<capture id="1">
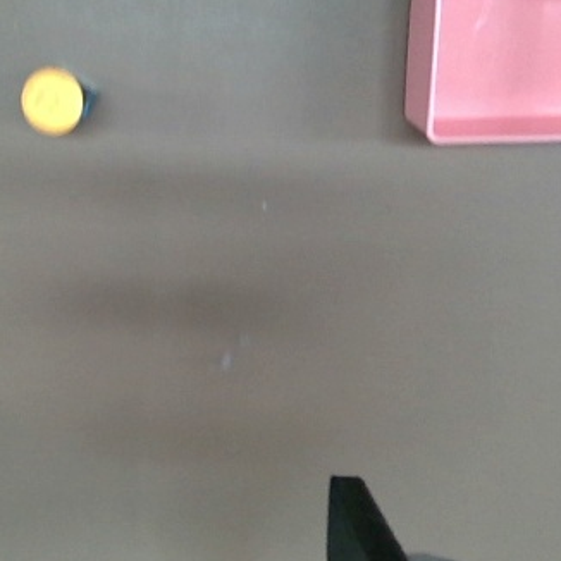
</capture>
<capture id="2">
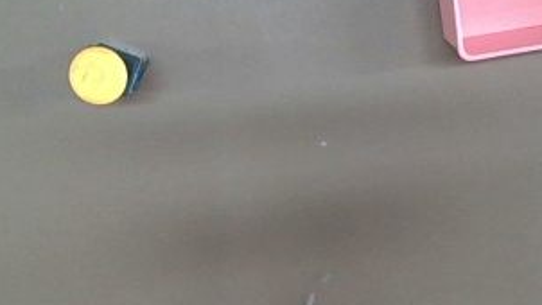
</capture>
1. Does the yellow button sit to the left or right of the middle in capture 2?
left
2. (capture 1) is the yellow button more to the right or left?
left
